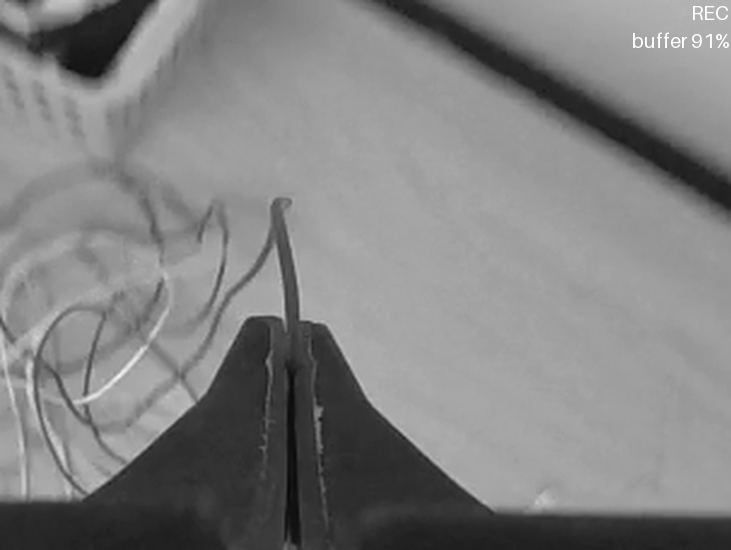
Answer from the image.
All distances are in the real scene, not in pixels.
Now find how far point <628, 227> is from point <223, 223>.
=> 198 millimetres
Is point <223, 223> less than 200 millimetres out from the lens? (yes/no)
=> no
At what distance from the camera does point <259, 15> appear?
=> 475 millimetres
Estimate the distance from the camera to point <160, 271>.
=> 424 millimetres
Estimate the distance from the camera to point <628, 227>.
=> 469 millimetres
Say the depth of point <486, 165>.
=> 468 millimetres
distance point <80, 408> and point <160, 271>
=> 70 millimetres
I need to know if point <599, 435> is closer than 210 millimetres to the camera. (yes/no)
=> no
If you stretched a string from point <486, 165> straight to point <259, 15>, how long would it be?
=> 138 millimetres
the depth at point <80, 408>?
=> 399 millimetres
